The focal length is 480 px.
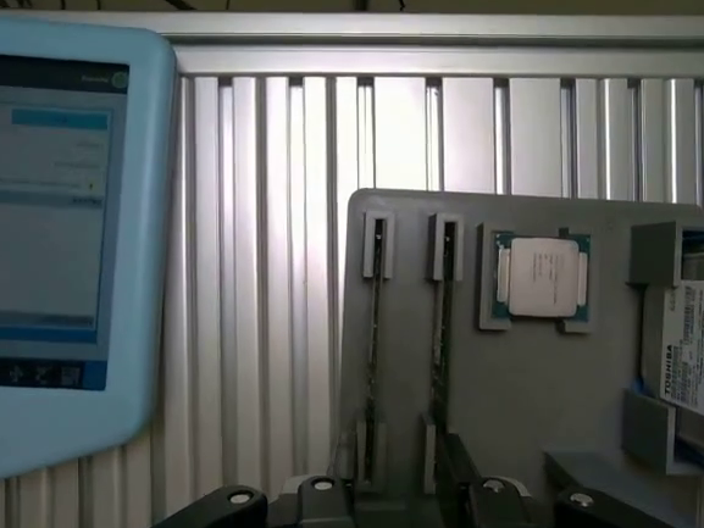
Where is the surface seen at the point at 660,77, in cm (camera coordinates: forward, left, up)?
(28.2, -18.5, 11.2)

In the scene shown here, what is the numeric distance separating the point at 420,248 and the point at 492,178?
6.0 cm

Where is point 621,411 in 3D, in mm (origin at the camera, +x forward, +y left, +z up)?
(268, -154, -84)

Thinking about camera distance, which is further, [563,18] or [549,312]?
[563,18]

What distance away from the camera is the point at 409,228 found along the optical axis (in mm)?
270

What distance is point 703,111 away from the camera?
0.930 feet

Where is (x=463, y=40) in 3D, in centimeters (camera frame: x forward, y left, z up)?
(28.1, -6.5, 13.2)

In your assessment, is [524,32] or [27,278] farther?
[524,32]

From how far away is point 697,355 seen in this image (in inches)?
8.69

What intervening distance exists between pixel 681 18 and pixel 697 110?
0.179 feet

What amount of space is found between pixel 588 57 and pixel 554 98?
0.033m

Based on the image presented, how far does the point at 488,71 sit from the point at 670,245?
0.452 feet

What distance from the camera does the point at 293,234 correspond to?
276 mm

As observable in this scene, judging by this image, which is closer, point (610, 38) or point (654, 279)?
point (654, 279)

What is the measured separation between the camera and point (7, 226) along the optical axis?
24.2 cm

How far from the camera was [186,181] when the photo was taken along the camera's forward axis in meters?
0.275

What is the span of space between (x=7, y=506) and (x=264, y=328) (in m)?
0.176

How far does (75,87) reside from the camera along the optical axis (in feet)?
0.797

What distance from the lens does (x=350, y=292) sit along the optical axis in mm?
269

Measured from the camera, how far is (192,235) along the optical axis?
0.276 m

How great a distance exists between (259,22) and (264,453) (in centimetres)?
24.6
